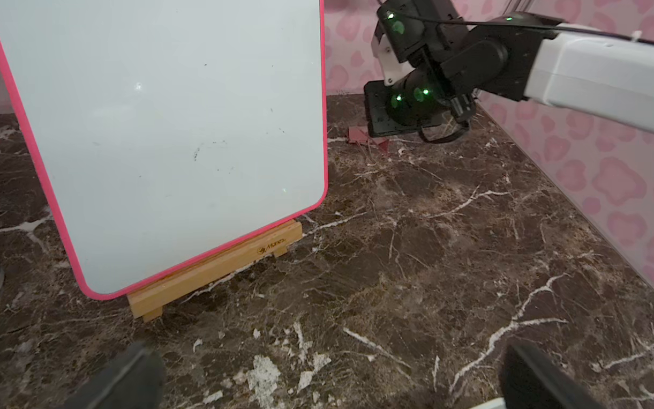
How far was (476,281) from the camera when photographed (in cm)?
52.7

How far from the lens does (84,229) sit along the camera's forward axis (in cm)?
31.3

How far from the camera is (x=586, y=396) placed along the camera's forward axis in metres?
0.08

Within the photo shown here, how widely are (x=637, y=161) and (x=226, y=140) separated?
2.420ft

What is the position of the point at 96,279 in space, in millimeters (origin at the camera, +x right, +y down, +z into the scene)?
(-206, 60, 336)

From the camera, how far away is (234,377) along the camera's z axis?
38.8 centimetres

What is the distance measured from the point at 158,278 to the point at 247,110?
0.18 meters

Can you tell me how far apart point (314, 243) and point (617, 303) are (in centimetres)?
47.3

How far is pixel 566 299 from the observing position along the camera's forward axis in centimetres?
54.6

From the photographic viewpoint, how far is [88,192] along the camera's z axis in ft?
1.00

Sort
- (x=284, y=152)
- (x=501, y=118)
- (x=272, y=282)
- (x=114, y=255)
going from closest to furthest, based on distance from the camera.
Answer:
(x=114, y=255) < (x=284, y=152) < (x=272, y=282) < (x=501, y=118)

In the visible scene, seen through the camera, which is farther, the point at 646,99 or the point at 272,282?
the point at 272,282

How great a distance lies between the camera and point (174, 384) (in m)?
0.37

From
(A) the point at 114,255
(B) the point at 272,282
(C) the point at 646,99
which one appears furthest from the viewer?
(B) the point at 272,282

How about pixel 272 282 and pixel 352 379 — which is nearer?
pixel 352 379

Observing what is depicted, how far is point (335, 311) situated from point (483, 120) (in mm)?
568

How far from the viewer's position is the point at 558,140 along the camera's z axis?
0.77 m

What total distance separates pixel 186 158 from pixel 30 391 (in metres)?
0.23

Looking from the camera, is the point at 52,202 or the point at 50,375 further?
the point at 50,375

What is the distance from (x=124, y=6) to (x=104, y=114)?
3.19 inches

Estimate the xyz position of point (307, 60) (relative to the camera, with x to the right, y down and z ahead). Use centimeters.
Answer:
(-2.2, -14.9, 38.0)

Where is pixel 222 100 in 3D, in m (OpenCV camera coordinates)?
(-0.102, -0.096, 0.341)

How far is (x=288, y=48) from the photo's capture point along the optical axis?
0.36 metres
